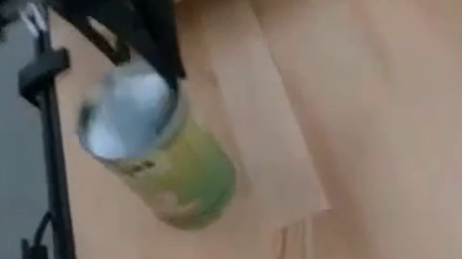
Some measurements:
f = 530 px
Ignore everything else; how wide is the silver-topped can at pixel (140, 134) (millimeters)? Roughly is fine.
Around 55 mm.
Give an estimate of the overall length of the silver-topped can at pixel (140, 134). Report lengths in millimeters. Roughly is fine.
Around 116 mm.
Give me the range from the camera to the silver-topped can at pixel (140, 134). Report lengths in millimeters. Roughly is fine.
Around 295 mm.
